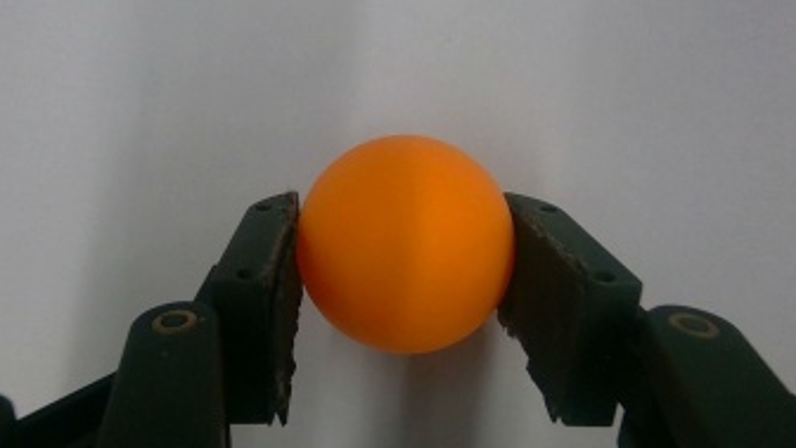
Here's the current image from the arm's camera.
Can you estimate how wide the orange ball actually is?
=> 3.4 centimeters
How far does the camera sit from the orange ball?
=> 7.3 centimeters
